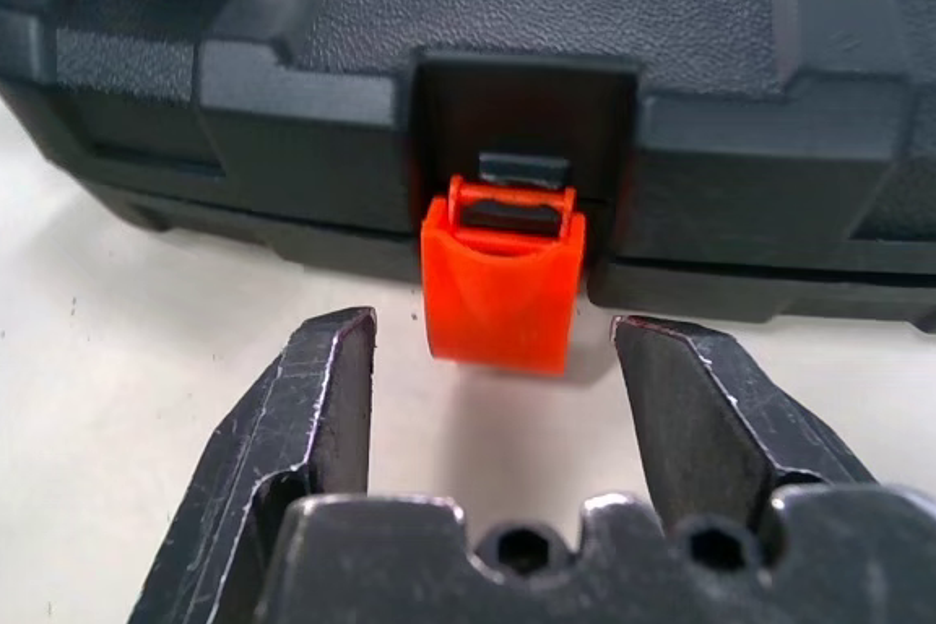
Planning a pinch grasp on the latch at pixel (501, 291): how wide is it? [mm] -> 29 mm.
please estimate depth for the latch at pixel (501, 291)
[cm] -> 11.4 cm.
